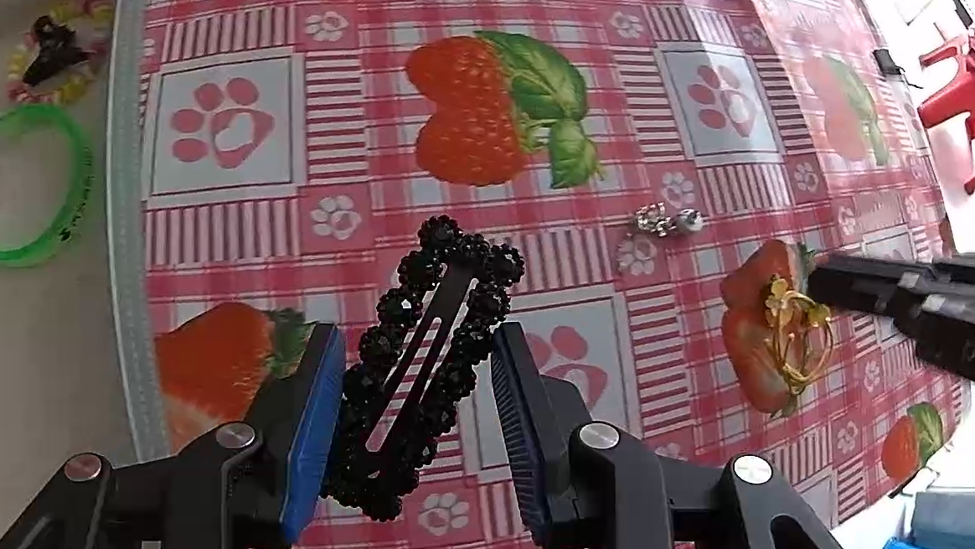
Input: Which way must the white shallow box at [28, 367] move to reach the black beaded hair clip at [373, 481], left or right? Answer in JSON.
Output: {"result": "right"}
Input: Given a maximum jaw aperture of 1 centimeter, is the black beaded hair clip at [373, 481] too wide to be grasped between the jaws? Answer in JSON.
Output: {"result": true}
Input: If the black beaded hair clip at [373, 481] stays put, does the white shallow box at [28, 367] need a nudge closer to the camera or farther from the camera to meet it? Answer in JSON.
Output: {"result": "closer"}
